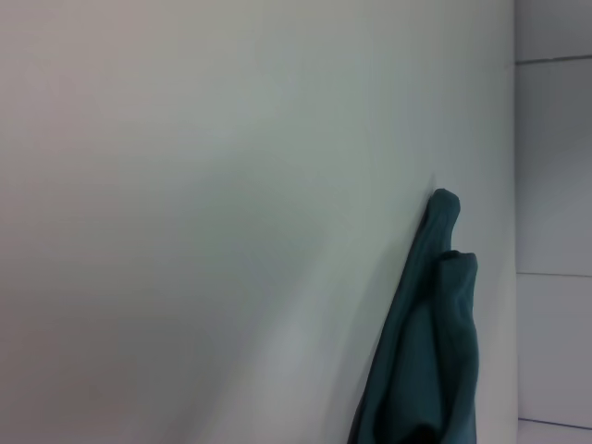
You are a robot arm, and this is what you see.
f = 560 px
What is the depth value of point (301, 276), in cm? Approximately 17.2 centimeters.
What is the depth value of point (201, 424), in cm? Approximately 12.6 centimeters.
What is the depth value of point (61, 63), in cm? Approximately 9.2 centimeters.
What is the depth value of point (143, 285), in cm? Approximately 10.8 centimeters.
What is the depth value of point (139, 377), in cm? Approximately 10.8 centimeters.
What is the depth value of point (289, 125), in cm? Approximately 16.3 centimeters.
